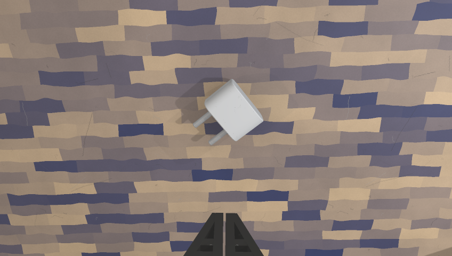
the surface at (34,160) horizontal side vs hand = left
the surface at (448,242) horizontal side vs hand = right
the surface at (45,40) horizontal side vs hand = left
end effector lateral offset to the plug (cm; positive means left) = -0.4
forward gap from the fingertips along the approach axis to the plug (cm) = 10.8
